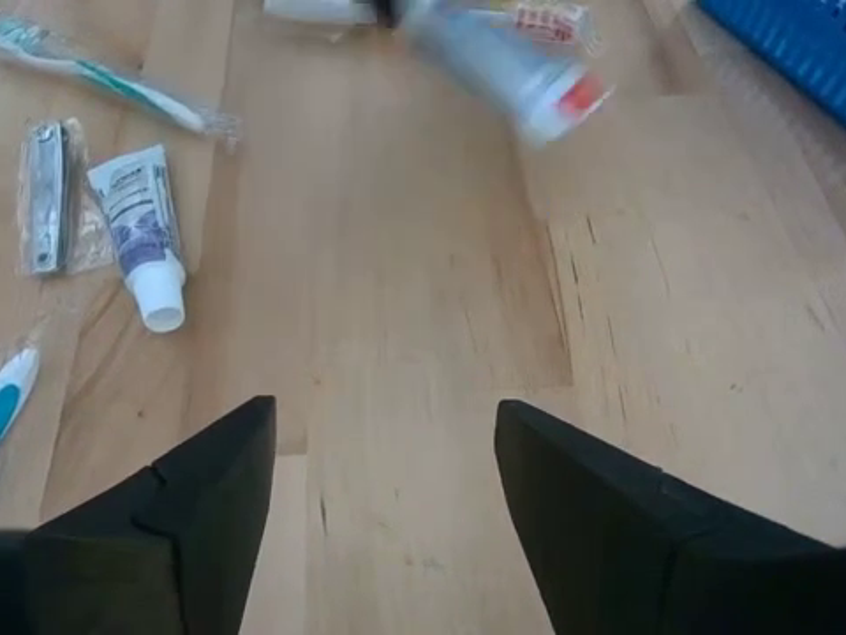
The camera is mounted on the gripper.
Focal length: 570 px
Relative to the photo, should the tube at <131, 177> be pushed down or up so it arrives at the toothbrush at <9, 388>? down
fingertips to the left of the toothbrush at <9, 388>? no
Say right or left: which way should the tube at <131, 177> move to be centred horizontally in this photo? right
